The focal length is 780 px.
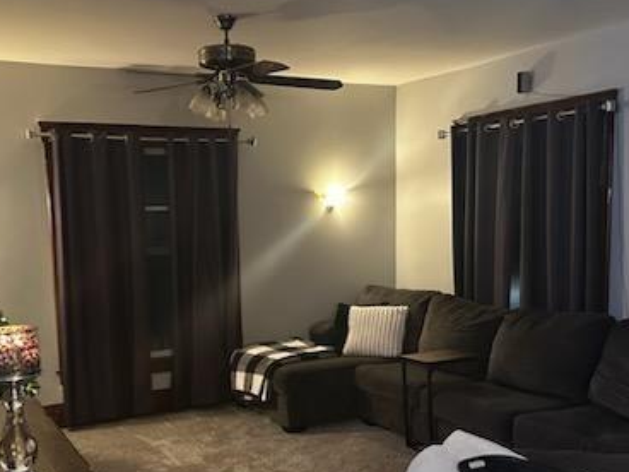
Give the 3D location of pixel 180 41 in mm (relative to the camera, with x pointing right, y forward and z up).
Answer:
(-797, 4708, 1142)

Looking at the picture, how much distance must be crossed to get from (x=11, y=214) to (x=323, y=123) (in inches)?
99.3

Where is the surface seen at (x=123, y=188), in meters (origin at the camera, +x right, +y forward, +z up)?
(-1.34, 5.48, 0.33)

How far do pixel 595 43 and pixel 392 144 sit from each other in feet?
7.09

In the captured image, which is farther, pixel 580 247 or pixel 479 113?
pixel 479 113

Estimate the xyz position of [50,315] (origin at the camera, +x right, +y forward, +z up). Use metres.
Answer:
(-1.84, 5.37, -0.56)

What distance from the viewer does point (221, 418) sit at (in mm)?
5479

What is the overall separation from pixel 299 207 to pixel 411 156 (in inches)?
40.2

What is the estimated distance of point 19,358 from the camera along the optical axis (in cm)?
209

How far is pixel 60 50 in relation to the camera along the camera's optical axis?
195 inches

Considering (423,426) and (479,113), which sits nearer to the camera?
(423,426)

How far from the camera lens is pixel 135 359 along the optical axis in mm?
5492

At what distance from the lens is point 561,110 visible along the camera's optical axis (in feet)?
16.1

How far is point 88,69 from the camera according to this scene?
5.50 m

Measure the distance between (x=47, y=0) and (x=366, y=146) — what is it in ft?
10.8

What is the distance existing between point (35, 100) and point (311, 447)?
2968mm

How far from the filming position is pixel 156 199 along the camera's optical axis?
5.68 meters

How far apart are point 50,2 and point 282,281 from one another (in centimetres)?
304

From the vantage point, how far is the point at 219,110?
4060 mm

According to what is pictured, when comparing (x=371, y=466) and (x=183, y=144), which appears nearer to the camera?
(x=371, y=466)

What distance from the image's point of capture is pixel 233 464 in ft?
14.6
